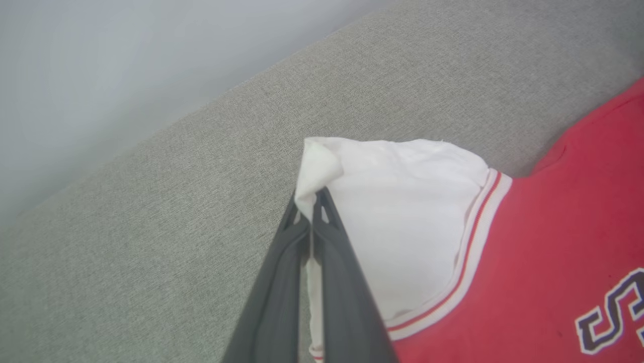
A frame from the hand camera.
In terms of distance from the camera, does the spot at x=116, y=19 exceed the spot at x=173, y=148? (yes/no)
Yes.
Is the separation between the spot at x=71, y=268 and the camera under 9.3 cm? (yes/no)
No.
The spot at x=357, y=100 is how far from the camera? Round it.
Somewhere near 23 cm.
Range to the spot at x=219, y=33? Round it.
34 cm, roughly.
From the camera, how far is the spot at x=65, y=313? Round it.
The depth is 17 cm.
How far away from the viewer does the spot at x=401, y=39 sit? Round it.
That's 26 cm.
